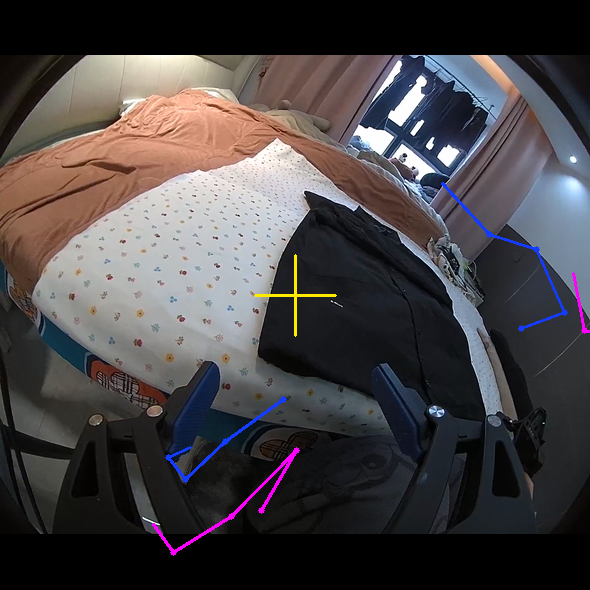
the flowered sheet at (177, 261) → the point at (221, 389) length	13.6 cm
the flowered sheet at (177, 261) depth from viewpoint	20.9 cm
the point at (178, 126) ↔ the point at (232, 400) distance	77.7 cm
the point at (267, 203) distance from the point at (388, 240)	37.2 cm
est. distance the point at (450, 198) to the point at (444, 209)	11.6 cm
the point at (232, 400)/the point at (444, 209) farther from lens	the point at (444, 209)
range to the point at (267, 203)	41.4 cm
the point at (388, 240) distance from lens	59.2 cm
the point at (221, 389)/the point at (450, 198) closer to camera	the point at (221, 389)
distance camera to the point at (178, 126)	47.9 cm
